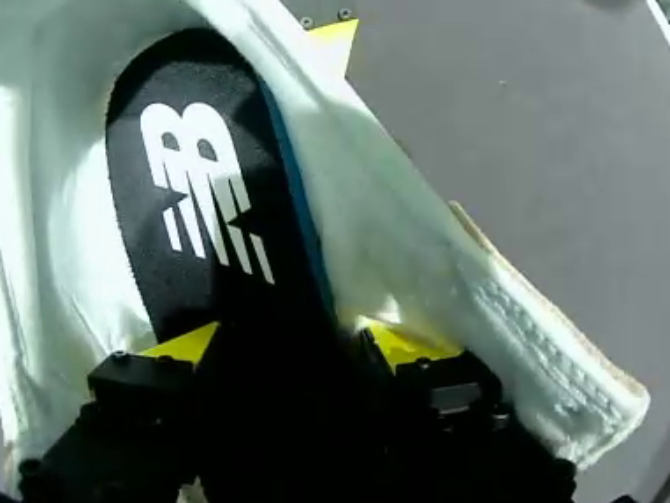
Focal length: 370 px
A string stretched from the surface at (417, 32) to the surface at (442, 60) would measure 1.7 cm.
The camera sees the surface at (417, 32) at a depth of 14.4 cm.
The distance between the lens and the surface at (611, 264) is 16.0 cm.
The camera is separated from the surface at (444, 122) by 14.6 cm.
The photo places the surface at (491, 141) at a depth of 14.9 cm.
